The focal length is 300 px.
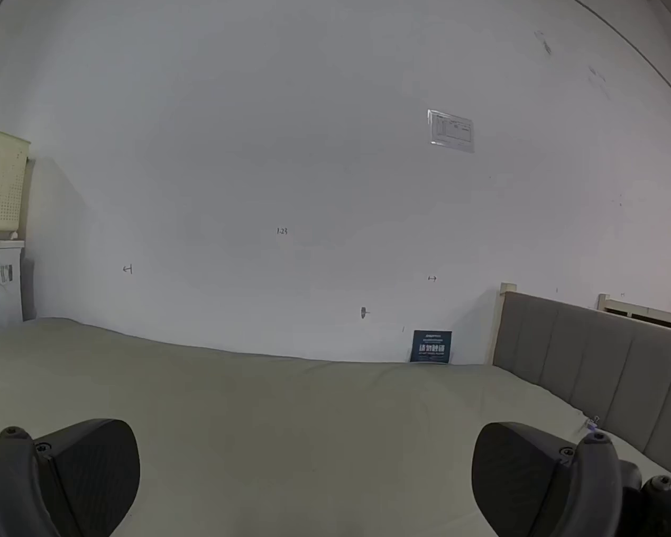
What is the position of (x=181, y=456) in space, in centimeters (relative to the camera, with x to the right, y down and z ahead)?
(-27.0, 33.7, 41.8)

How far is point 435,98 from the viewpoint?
1.15 meters

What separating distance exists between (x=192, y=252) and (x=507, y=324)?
127.0 centimetres

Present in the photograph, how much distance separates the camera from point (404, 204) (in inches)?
45.13

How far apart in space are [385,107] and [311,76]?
329 mm

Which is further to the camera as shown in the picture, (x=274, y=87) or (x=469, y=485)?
(x=274, y=87)

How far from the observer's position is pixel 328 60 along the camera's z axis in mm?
1083

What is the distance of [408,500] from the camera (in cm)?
39.1

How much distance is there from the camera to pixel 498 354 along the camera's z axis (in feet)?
3.56

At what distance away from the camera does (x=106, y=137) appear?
0.99 m

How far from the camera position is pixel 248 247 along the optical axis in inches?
42.71

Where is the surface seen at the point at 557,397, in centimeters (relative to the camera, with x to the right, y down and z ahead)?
(67.1, 37.3, 68.7)

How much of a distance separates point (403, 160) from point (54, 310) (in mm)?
1716

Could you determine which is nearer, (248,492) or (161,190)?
(248,492)

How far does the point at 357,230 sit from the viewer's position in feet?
3.71

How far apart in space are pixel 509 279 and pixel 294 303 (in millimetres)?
946

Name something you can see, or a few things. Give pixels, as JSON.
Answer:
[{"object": "grey padded headboard", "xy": [636, 382]}]

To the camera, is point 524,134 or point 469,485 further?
point 524,134
